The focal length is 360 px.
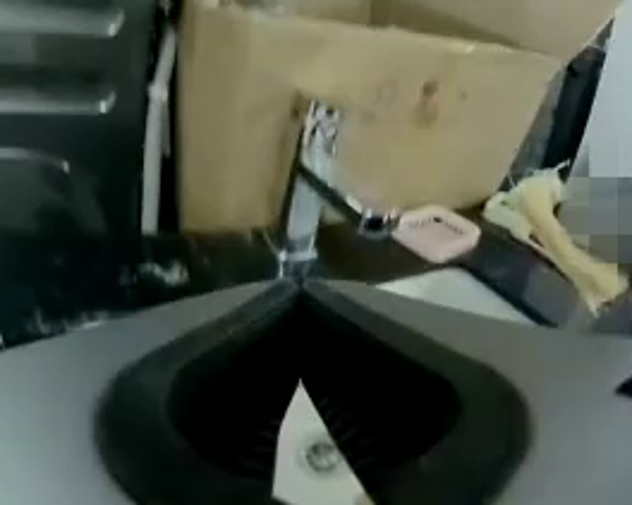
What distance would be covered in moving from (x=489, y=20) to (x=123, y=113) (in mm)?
658

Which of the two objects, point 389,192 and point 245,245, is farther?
point 389,192

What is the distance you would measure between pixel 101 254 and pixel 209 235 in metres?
0.117

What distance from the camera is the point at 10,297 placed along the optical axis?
25.1 cm

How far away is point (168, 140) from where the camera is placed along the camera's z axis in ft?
1.538

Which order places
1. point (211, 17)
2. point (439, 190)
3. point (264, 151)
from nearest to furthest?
1. point (211, 17)
2. point (264, 151)
3. point (439, 190)

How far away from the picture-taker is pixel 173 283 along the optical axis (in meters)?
0.329

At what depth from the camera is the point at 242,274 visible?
1.197ft

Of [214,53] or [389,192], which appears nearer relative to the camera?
[214,53]

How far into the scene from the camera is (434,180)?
0.512 metres

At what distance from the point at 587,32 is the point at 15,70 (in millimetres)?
825

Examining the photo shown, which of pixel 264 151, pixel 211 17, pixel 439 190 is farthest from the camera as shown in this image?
pixel 439 190

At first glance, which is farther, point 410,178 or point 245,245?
point 410,178

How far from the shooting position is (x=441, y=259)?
464 mm

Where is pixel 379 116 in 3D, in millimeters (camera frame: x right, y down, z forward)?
(75, -151, 389)

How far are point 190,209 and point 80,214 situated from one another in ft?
0.496

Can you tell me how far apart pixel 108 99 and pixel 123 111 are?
2.5cm

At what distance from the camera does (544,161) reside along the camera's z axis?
1326mm

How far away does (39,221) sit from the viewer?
0.411m

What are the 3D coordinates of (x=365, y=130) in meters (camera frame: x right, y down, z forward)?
(0.058, -0.136, 0.398)

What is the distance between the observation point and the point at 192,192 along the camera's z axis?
46.1 cm

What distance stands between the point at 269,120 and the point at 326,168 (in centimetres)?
8.5

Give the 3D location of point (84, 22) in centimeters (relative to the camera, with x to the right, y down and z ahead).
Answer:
(-25.9, -23.1, 29.4)
